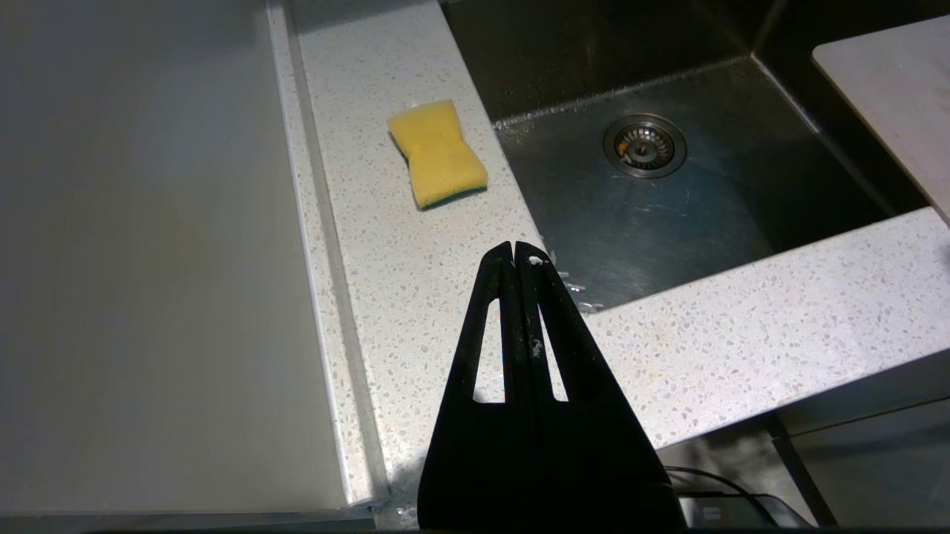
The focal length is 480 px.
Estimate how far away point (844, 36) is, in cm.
57.7
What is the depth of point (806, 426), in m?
0.91
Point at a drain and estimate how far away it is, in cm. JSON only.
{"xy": [644, 143], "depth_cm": 69.9}
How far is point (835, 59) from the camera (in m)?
0.45
